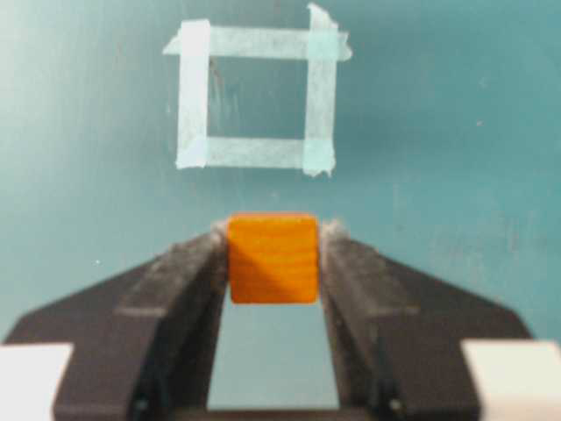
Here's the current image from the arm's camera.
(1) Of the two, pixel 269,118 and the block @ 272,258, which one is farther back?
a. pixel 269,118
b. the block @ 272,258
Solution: a. pixel 269,118
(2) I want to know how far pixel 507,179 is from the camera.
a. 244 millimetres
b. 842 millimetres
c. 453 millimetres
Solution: a. 244 millimetres
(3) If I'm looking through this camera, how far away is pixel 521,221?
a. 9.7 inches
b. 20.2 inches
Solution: a. 9.7 inches
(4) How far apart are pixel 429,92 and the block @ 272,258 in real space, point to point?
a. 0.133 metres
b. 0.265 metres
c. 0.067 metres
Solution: a. 0.133 metres
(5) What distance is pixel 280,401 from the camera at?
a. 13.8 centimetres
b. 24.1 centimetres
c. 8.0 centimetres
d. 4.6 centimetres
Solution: b. 24.1 centimetres
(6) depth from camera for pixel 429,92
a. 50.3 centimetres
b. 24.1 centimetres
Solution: b. 24.1 centimetres
